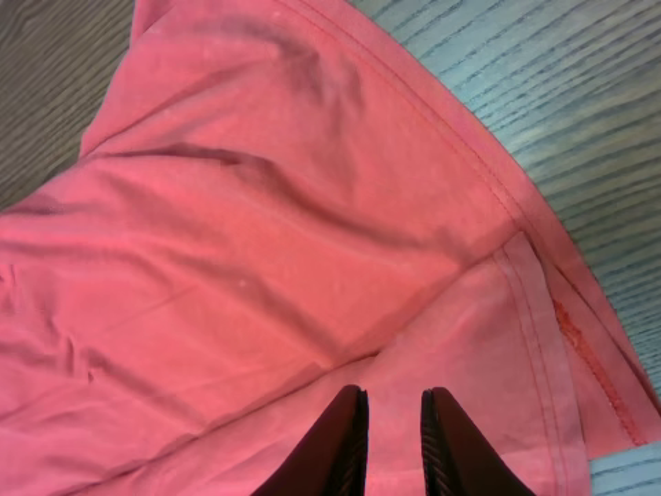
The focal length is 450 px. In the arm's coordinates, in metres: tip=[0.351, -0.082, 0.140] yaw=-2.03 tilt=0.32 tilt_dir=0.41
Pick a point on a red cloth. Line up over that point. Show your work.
Red cloth: pixel (294, 240)
Going straight down, the gripper lands at: (463, 251)
Gap right in the picture: about -0.097 m
Gap up in the picture: about 0.001 m
Picture right, in the arm's axes = (cos(yaw), sin(yaw)) = (cos(-2.03), sin(-2.03)) = (-0.443, -0.896)
Picture up, in the arm's axes = (-sin(yaw), cos(yaw)) = (0.896, -0.443)
Move = gap right * picture right + gap up * picture up = -0.097 * (-0.443, -0.896) + 0.001 * (0.896, -0.443) = (0.044, 0.086) m
New position = tip + move = (0.351, -0.082) + (0.044, 0.086) = (0.395, 0.004) m
Length of the move = sqrt(0.044^2 + 0.086^2) = 0.097 m
Already lined up (within 0.02 m)? 0.097 >= 0.02, so no
